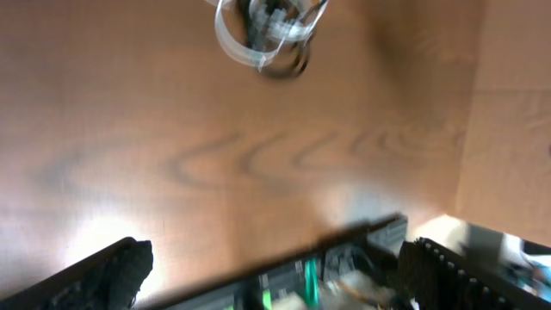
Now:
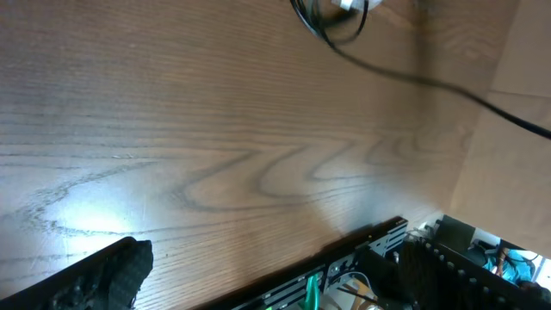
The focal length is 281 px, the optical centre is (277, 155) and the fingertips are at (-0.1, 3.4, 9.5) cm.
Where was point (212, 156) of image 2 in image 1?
[200, 135]
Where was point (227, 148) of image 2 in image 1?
[214, 129]
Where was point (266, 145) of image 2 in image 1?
[251, 129]
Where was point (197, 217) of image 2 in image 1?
[190, 192]
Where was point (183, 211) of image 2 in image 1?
[177, 185]
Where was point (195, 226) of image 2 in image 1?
[189, 201]
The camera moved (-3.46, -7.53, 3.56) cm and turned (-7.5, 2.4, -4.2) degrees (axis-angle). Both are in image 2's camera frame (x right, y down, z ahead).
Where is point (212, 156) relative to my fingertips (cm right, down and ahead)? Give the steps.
Same point in image 1: (200, 135)
Lens distortion: small
Corrected for the turn = (200, 135) rotated by (7.5, -2.4, 4.2) degrees = (189, 91)
Shift in y = 91 - 156 = -65 px
Pixels from centre = 91 - 155 = -64 px
Depth = (focal length * move down - pixels from centre * move ahead) / shift = (281 * (-7.53) - (-64) * 3.56) / (-65) = (-2115.93 - (-227.84)) / (-65) = -1888.09 / (-65) = 29.0 cm
Right of the camera = (x - centre x) * depth / focal length = (212 - 277) * 29.0 / 281 = -6.7 cm
Down from the camera = (y - centre y) * depth / focal length = (156 - 155) * 29.0 / 281 = 0.1 cm
From the fingertips = (right, down, depth) - fingertips = (-6.7, 0.1, 29.0) - (-0.1, 3.4, 9.5) = (-6.6, -3.3, 19.5) cm
Would closing now pinch that exact spot? no
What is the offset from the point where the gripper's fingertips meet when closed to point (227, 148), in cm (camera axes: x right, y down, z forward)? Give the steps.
Same point in image 1: (214, 129)
Lens distortion: small
Corrected for the turn = (214, 129) rotated by (7.5, -2.4, 4.2) degrees = (203, 86)
Shift in y = 86 - 148 = -62 px
Pixels from centre = 86 - 155 = -69 px
Depth = (focal length * move down - pixels from centre * move ahead) / shift = (281 * (-7.53) - (-69) * 3.56) / (-62) = (-2115.93 - (-245.64)) / (-62) = -1870.29 / (-62) = 30.2 cm
Right of the camera = (x - centre x) * depth / focal length = (227 - 277) * 30.2 / 281 = -5.4 cm
Down from the camera = (y - centre y) * depth / focal length = (148 - 155) * 30.2 / 281 = -0.8 cm
From the fingertips = (right, down, depth) - fingertips = (-5.4, -0.8, 30.2) - (-0.1, 3.4, 9.5) = (-5.3, -4.2, 20.7) cm
Would closing now pinch that exact spot? no
